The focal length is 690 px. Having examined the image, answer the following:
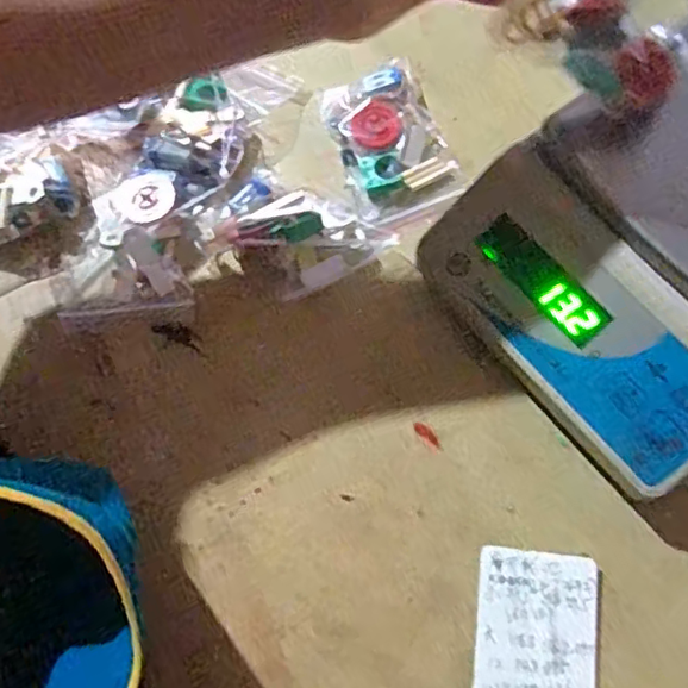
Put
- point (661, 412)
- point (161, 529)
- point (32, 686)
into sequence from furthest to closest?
point (161, 529) > point (661, 412) > point (32, 686)

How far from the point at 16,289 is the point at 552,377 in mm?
326

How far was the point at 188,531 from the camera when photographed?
1.280 feet

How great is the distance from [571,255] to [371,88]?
0.182m

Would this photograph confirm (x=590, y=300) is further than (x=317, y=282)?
No

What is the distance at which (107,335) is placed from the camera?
1.354 feet

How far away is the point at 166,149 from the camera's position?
0.431 m

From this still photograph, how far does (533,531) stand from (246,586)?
6.04 inches

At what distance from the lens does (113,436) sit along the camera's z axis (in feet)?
1.340

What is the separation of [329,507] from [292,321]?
107 millimetres

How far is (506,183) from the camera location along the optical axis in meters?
0.378

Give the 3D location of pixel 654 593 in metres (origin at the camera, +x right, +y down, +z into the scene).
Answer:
(0.160, 0.127, 0.362)

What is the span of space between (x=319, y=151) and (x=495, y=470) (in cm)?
23.0

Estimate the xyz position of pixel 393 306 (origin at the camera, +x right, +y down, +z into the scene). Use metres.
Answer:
(0.030, -0.024, 0.411)

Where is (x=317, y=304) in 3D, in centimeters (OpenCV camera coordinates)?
(-1.5, -2.5, 41.4)

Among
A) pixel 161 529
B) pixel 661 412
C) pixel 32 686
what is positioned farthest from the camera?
pixel 161 529

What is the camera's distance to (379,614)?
0.370 metres

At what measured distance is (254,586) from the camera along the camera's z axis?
0.380 metres

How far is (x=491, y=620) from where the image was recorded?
1.195ft

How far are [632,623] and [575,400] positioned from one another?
0.375ft

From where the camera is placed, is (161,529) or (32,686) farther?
(161,529)

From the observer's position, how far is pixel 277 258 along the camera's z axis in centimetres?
41.2

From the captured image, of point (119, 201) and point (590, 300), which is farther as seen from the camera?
point (119, 201)
